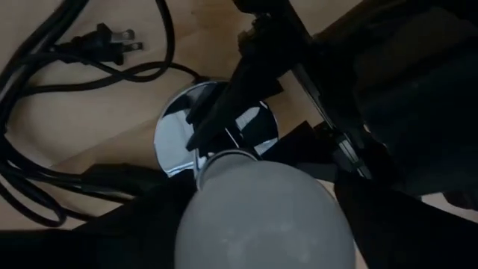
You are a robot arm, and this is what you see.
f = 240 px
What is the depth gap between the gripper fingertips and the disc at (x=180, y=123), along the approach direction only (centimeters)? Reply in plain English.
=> Depth-wise, along the approach, the disc at (x=180, y=123) lies in front of the fingers by 8 cm.
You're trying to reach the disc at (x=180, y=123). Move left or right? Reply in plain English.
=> In this image, the disc at (x=180, y=123) sits on the gripper's left.
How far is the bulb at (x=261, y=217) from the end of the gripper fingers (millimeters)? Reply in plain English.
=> The straight-line distance between the gripper tips and the bulb at (x=261, y=217) is 39 mm.
